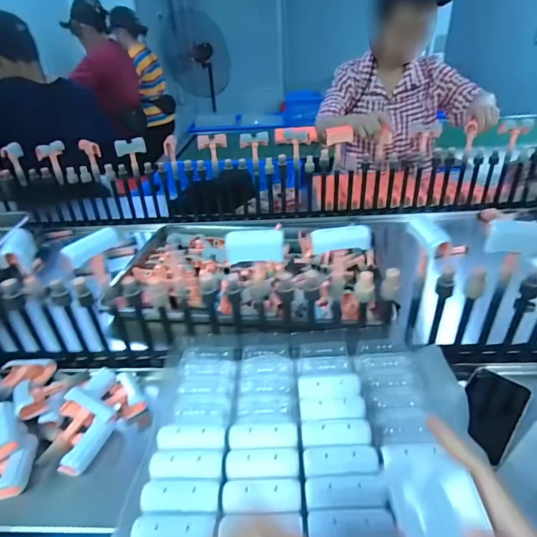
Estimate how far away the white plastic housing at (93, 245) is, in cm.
52.7
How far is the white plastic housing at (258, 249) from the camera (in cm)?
51.6
